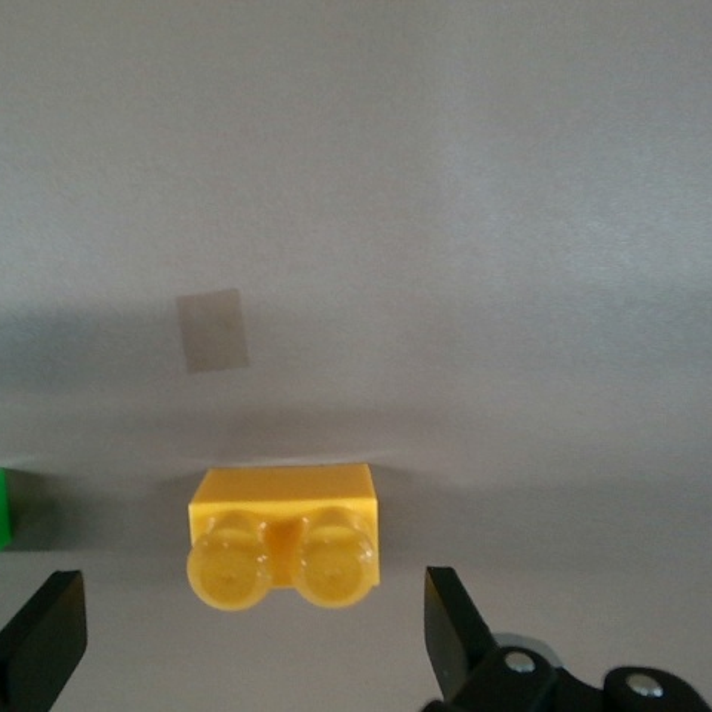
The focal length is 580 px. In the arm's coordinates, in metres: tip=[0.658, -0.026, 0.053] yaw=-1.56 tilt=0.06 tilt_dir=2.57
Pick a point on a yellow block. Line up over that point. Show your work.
Yellow block: at (270, 527)
Spot straight below the gripper: (260, 565)
Offset right in the picture ≈ 0.001 m
Offset up in the picture ≈ 0.004 m
Picture right, in the arm's axes = (cos(yaw), sin(yaw)) = (cos(-1.56), sin(-1.56)) = (0.011, -1.000)
Picture up, in the arm's axes = (-sin(yaw), cos(yaw)) = (1.000, 0.011)
Move = offset right × picture right + offset up × picture up = 0.001 × (0.011, -1.000) + 0.004 × (1.000, 0.011) = (0.004, -0.001) m
New position = tip + move = (0.658, -0.026) + (0.004, -0.001) = (0.662, -0.027) m
Length of the move = √(0.004² + (-0.001)²) = 0.004 m
Lined up already (within 0.02 m)? 0.004 < 0.02, so yes
